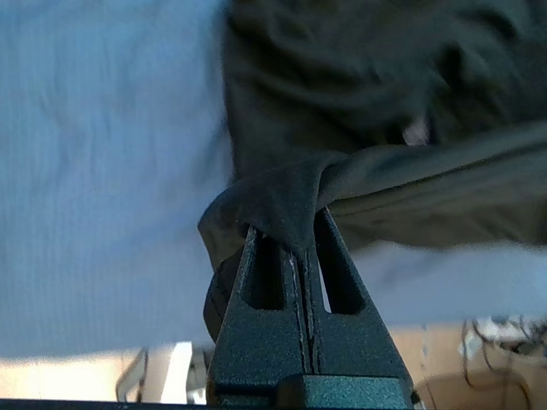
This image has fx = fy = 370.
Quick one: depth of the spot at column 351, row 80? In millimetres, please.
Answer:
307 millimetres
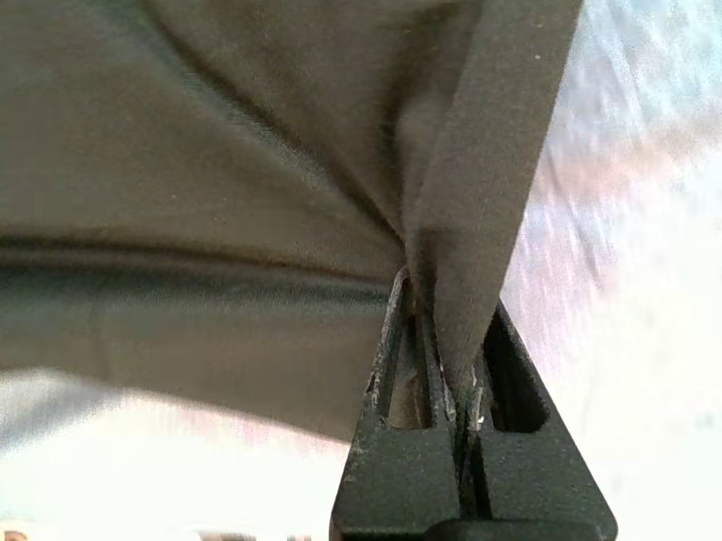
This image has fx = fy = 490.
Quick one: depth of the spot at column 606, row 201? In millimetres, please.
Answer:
114 millimetres
